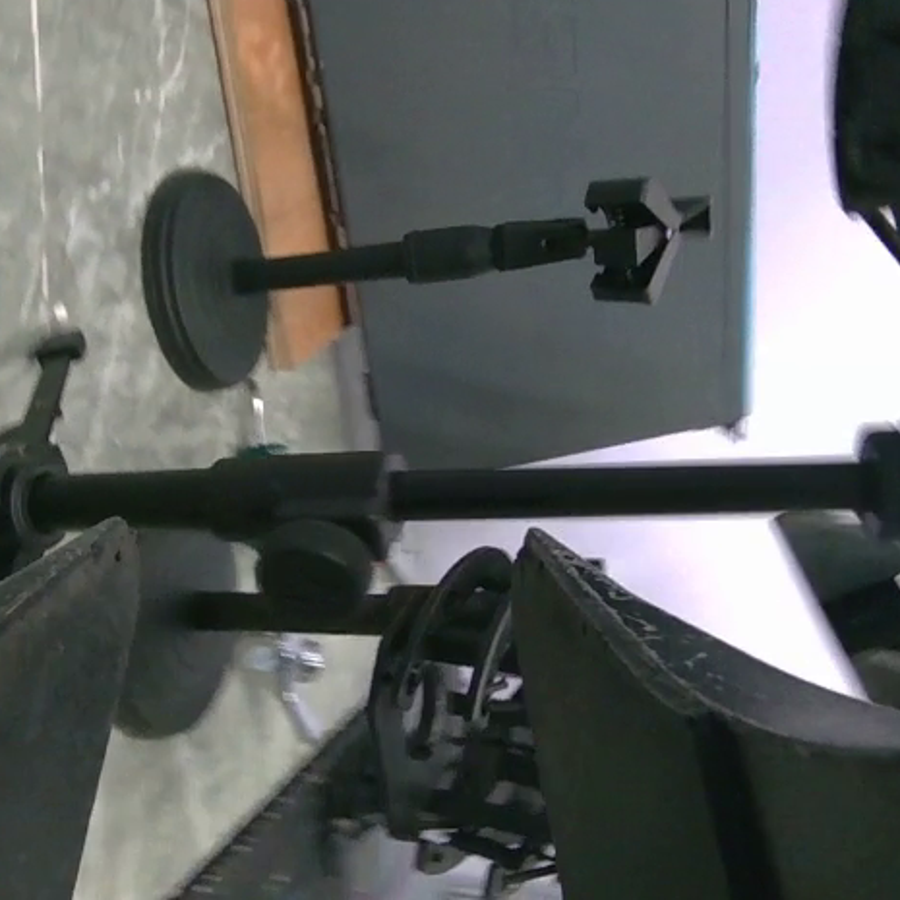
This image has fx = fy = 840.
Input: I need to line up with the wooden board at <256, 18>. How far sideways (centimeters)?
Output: It comes to 5.7 cm left.
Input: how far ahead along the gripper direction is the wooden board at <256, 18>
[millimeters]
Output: The wooden board at <256, 18>: 408 mm.
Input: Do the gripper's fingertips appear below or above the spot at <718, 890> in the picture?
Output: In the picture, the gripper's fingertips are above the spot at <718, 890>.
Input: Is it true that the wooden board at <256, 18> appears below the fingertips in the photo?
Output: No.
